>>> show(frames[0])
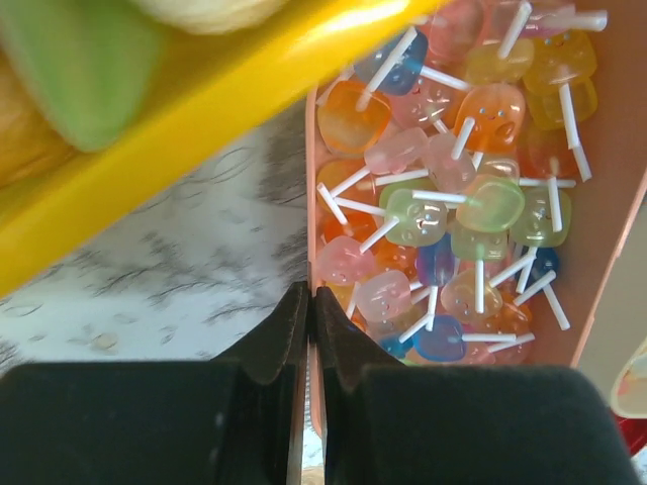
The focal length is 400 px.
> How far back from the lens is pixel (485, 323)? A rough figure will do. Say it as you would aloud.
one hundred sixty-six millimetres
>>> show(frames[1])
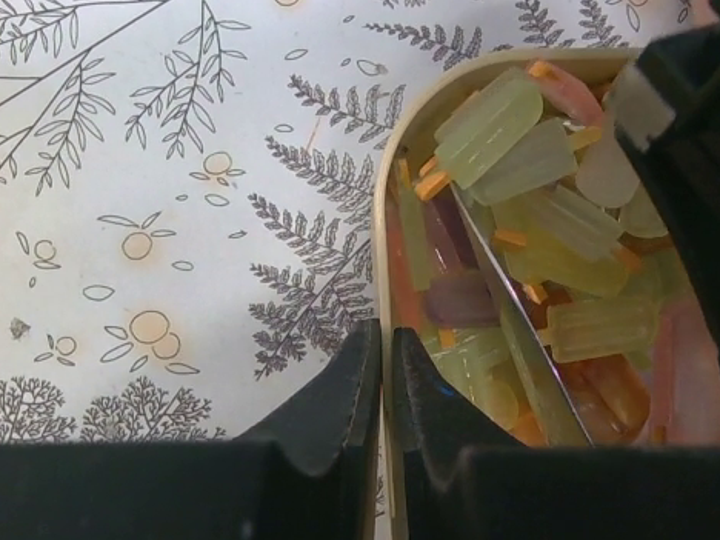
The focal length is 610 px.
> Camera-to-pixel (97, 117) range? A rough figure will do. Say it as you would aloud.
one hundred eighty-one millimetres
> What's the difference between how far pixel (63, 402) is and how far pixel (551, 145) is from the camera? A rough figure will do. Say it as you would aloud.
thirty-three millimetres
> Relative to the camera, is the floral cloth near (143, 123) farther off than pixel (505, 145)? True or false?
true
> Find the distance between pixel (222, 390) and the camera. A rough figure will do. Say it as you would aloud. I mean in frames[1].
one hundred eighty-one millimetres
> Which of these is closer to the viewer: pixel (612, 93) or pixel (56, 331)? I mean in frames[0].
pixel (612, 93)
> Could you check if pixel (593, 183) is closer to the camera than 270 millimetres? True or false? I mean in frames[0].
true
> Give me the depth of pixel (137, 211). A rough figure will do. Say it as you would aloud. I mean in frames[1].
one hundred eighty-one millimetres
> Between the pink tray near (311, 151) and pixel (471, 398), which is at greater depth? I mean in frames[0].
the pink tray near (311, 151)
